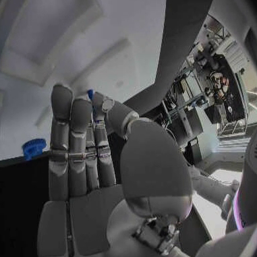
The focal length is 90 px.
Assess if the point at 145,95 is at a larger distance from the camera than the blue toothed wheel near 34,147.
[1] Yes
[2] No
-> 1
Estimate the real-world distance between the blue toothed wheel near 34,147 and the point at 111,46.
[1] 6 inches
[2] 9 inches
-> 2
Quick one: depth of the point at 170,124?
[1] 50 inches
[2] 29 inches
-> 1
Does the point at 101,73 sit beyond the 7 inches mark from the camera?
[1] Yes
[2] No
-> 2
